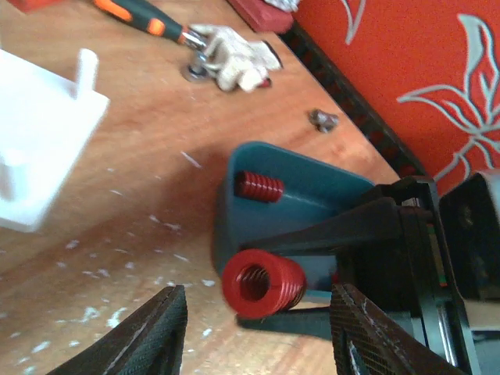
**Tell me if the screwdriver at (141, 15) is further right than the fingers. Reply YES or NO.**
NO

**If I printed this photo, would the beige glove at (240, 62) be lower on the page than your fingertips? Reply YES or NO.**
NO.

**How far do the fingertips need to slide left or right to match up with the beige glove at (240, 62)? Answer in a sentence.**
It comes to 2.7 cm to the left.

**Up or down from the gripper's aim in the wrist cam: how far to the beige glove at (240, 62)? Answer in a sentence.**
It's 4.9 cm up.

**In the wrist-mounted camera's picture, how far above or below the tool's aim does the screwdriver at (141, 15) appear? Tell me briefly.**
About 11.0 cm up.

